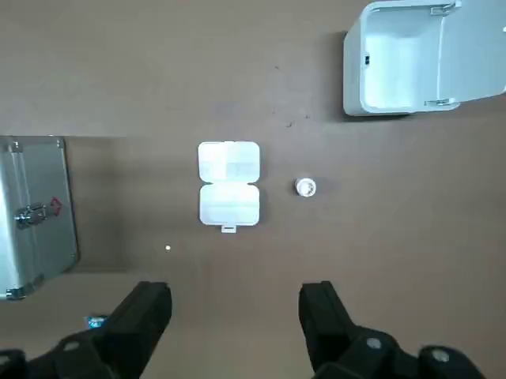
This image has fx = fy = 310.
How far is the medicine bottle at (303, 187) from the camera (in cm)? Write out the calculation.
Actual size ≈ 3.8 cm
Opposite edges: (294, 187), (316, 187)
Apparent size = 316 - 294 = 22 px
Depth = focal length × actual size / apparent size = 310 × 3.8 / 22 = 53.5 cm
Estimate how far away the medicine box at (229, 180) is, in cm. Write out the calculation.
Actual size ≈ 16.4 cm
Opposite edges: (229, 141), (229, 232)
Apparent size = 232 - 141 = 91 px
Depth = focal length × actual size / apparent size = 310 × 16.4 / 91 = 55.9 cm
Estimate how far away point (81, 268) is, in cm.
61.5
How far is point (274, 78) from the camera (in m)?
0.54
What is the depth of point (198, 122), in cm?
56.0
